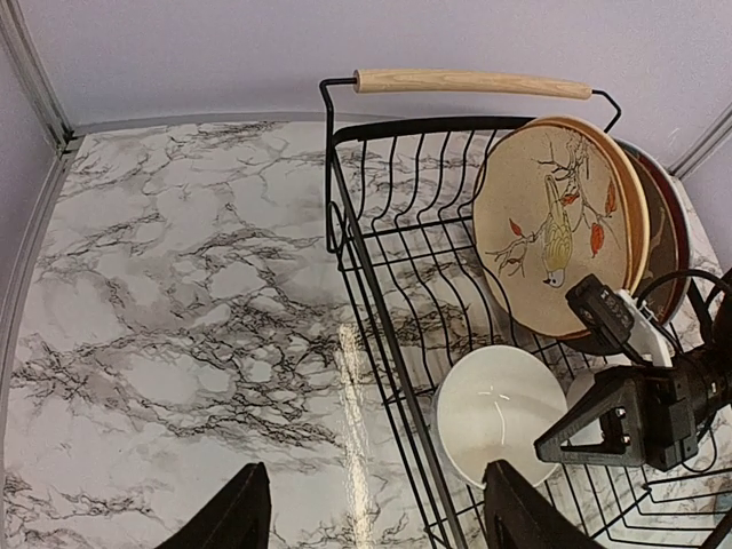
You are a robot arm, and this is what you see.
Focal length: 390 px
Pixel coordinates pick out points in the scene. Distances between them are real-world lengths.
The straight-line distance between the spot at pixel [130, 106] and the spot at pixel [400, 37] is 0.396 meters.
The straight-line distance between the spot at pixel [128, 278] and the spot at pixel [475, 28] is 0.509 meters.
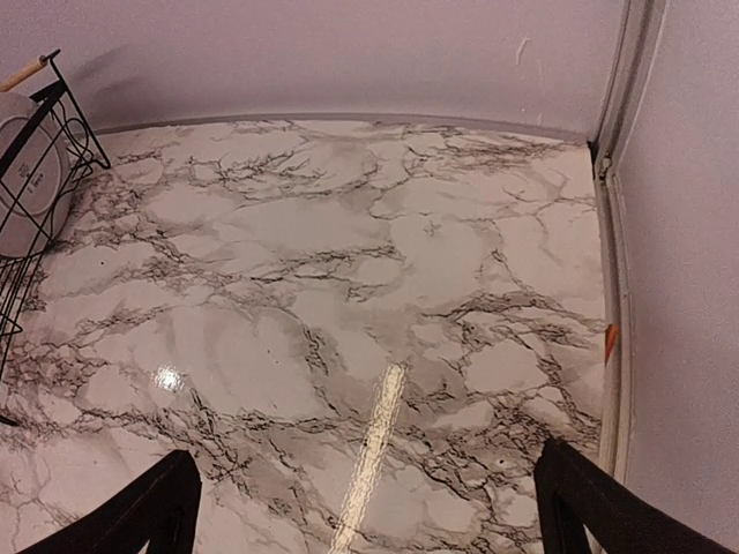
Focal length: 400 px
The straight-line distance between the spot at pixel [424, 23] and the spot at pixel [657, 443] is 0.420 meters.
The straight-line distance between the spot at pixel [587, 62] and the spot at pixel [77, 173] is 0.714 meters.
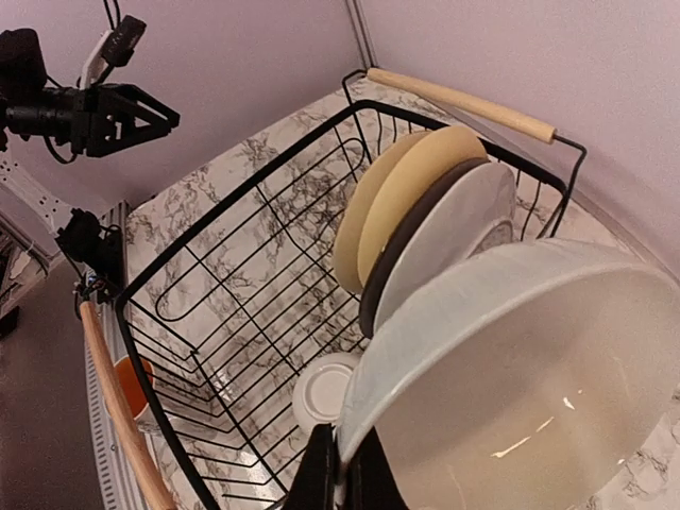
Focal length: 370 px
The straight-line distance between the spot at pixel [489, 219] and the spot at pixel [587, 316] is 0.179 meters.
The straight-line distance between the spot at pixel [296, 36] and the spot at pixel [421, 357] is 0.866 meters.
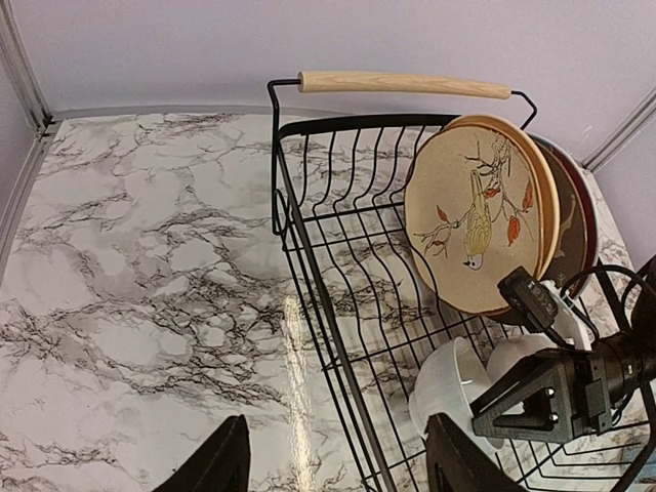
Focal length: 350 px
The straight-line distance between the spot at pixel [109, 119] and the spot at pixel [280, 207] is 0.324 meters.
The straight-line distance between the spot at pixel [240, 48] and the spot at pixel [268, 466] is 0.520 meters.
